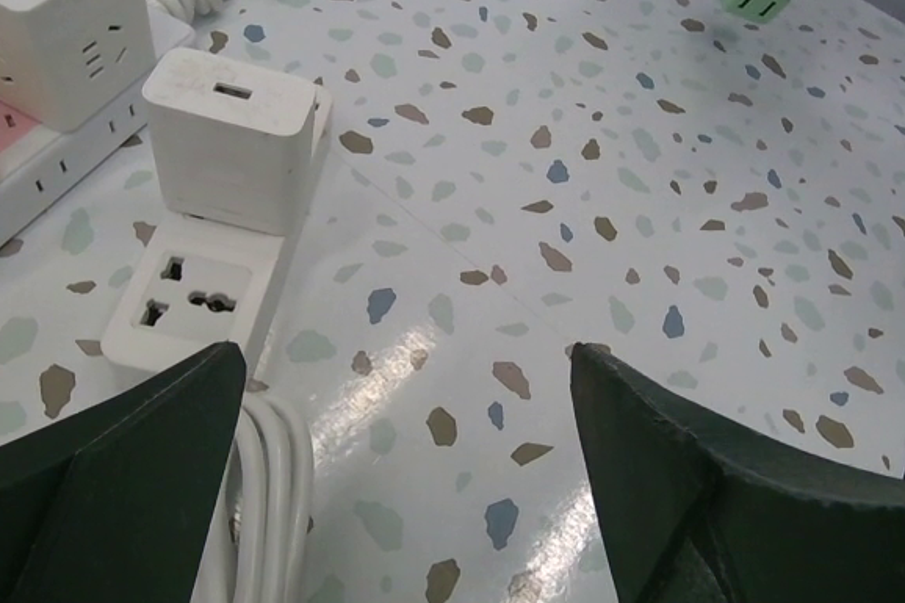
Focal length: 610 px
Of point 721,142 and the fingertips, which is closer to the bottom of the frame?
the fingertips

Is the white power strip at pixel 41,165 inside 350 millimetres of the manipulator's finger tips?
yes

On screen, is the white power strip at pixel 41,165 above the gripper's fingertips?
yes

